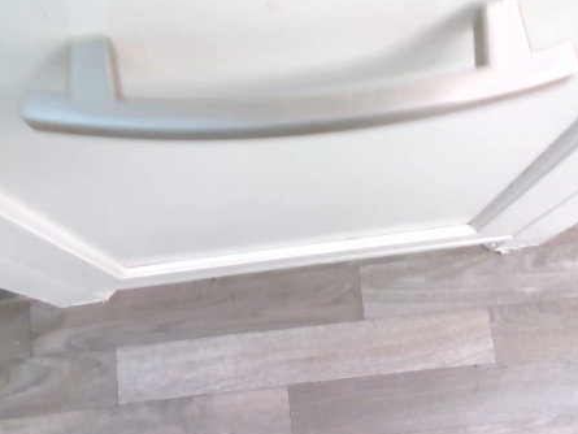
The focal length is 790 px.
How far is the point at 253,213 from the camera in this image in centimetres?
64.2

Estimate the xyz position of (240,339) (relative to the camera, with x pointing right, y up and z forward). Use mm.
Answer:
(-60, -152, 990)

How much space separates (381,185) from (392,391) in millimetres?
447

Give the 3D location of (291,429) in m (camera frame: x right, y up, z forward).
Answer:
(0.003, -0.256, 0.969)

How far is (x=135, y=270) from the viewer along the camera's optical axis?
2.706 ft

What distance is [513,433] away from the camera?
0.969m

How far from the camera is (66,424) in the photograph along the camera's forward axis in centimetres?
96.7

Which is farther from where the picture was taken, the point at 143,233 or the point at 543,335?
the point at 543,335

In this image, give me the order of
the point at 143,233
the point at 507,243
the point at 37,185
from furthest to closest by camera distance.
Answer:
the point at 507,243 → the point at 143,233 → the point at 37,185

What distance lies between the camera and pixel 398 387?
98.0 centimetres

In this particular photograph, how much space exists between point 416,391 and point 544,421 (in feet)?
0.514

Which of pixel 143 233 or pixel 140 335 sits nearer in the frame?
pixel 143 233

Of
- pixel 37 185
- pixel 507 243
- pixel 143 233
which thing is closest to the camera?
pixel 37 185

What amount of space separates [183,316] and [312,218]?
354 mm

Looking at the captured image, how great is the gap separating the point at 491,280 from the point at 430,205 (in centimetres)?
33.5

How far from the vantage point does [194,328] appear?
0.992 meters

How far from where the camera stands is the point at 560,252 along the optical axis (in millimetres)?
1014

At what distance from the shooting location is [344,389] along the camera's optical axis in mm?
979

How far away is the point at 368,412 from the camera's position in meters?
0.974

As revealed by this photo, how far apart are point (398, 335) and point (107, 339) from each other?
0.361 meters

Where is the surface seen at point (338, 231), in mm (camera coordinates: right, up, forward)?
(49, -15, 778)

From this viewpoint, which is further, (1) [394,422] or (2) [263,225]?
(1) [394,422]

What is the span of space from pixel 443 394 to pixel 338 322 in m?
0.153
